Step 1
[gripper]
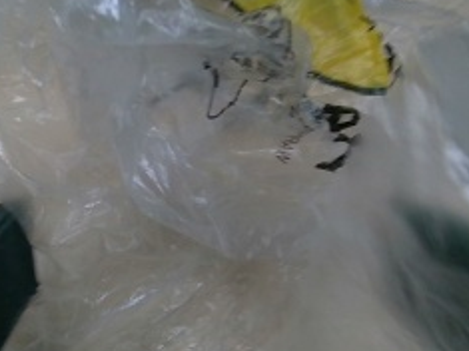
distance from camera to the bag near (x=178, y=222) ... 0.09 metres
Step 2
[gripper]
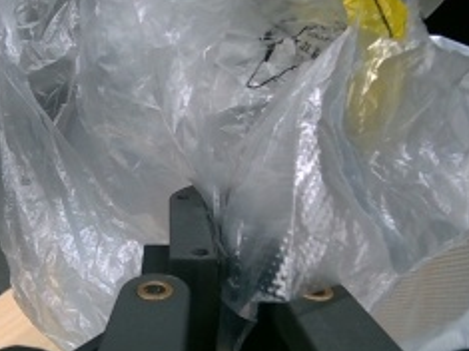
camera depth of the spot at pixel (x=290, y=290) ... 0.08 metres
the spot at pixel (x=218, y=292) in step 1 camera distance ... 0.09 metres
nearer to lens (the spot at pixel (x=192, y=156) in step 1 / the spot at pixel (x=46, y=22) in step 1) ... the spot at pixel (x=192, y=156) in step 1
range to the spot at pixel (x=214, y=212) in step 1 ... 0.09 metres
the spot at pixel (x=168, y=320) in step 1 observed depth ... 0.08 metres
